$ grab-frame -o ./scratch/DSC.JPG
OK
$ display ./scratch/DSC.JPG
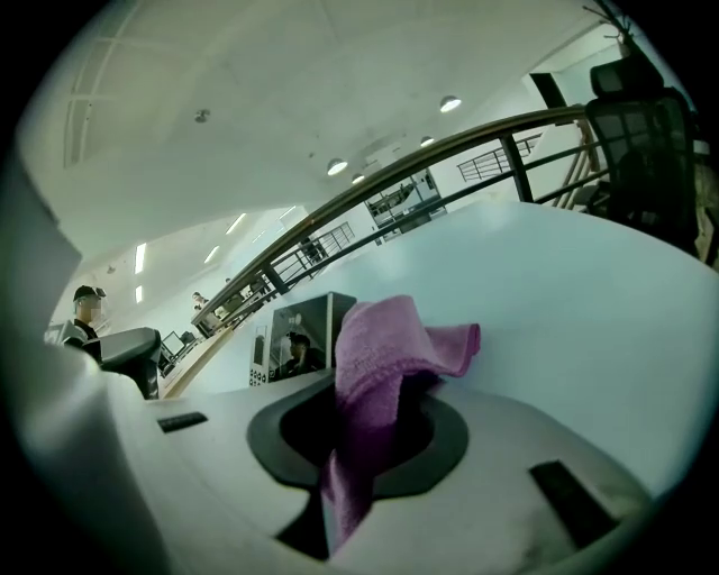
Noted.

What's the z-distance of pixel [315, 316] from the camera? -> 13 centimeters
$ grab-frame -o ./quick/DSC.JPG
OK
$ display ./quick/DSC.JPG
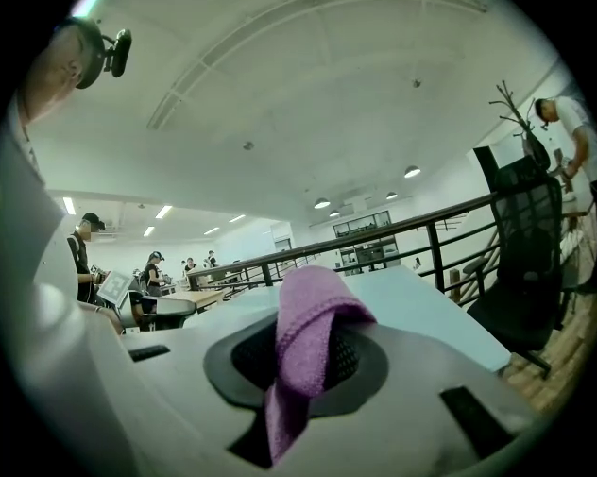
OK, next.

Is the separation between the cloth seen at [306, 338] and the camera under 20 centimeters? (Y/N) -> Y
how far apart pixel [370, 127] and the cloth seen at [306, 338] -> 423 centimeters
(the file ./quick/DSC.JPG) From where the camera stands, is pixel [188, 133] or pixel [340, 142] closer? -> Pixel [188, 133]
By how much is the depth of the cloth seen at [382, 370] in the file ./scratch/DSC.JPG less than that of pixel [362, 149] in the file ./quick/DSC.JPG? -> 344 centimeters
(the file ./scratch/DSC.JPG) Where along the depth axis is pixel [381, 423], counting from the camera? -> 7 centimeters
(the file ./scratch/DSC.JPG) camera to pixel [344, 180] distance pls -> 566 centimeters
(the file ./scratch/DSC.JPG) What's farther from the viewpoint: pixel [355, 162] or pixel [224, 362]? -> Pixel [355, 162]
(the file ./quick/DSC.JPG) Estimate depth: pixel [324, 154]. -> 354 centimeters
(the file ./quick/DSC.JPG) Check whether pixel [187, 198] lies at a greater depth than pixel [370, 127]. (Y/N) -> N
